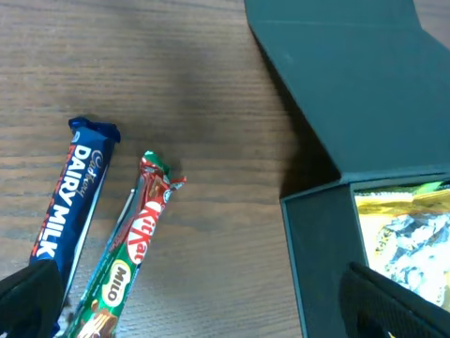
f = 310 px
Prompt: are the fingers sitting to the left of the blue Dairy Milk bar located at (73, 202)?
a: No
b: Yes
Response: a: No

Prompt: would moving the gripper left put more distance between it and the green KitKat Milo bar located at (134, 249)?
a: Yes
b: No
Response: b: No

